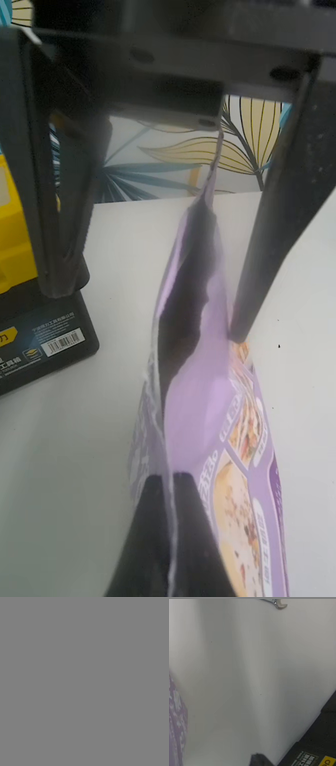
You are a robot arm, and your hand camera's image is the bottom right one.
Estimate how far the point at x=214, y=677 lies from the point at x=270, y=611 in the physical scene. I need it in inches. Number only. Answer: 6.5
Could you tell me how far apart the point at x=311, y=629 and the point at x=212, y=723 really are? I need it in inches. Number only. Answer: 10.3
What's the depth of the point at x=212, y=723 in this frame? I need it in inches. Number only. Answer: 12.4
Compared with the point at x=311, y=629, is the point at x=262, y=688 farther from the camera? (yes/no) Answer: No.
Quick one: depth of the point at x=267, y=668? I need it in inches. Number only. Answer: 14.7
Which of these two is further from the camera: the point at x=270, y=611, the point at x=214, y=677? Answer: point at x=270, y=611
